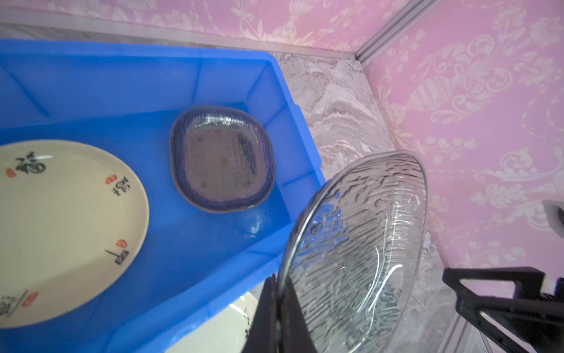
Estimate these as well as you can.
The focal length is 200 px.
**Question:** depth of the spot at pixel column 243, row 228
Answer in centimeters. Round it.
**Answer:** Roughly 29cm

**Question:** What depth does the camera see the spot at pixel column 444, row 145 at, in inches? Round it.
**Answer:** Roughly 21in

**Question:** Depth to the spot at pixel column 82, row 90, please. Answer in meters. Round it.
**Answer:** Roughly 0.20m

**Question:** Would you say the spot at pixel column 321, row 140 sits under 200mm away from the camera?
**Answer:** No

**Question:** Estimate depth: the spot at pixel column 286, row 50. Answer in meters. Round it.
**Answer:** Roughly 0.46m

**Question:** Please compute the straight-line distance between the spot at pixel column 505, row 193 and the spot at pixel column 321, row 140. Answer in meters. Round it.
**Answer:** Roughly 0.46m

